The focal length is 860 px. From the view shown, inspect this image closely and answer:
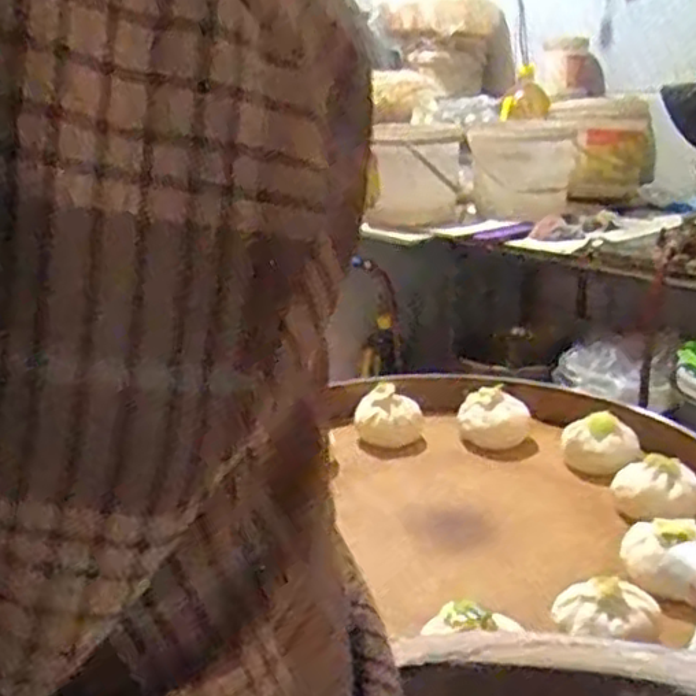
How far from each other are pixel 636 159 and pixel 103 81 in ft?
6.024

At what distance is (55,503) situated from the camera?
0.509 ft

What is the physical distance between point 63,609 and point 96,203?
0.076 meters

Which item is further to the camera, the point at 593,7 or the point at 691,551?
the point at 593,7

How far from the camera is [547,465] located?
79.0 centimetres

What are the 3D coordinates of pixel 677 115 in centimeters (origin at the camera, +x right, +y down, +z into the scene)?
(59.0, -41.5, 153.5)

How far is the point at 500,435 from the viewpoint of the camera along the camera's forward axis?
847 millimetres

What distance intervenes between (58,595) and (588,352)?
4.875 ft

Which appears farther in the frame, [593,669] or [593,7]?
[593,7]

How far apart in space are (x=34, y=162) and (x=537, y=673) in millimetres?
352

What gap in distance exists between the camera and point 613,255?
1479mm

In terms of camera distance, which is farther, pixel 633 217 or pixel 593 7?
pixel 593 7

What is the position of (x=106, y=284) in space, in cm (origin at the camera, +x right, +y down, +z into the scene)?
(-4.1, -1.1, 14.6)

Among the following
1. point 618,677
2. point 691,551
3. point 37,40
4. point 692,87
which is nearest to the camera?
point 37,40

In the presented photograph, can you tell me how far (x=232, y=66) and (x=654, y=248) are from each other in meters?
1.383

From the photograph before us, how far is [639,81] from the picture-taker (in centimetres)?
177.2

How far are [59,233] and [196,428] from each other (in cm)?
4.2

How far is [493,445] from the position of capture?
0.844 m

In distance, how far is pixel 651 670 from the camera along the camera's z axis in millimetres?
390

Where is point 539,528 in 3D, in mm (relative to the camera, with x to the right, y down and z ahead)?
(159, 150, 708)

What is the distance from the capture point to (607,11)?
1.887 metres

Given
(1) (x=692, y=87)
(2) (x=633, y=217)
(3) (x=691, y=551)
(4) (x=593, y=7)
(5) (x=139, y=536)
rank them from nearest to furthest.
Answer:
(5) (x=139, y=536)
(3) (x=691, y=551)
(1) (x=692, y=87)
(2) (x=633, y=217)
(4) (x=593, y=7)

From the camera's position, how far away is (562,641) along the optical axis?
1.357 feet
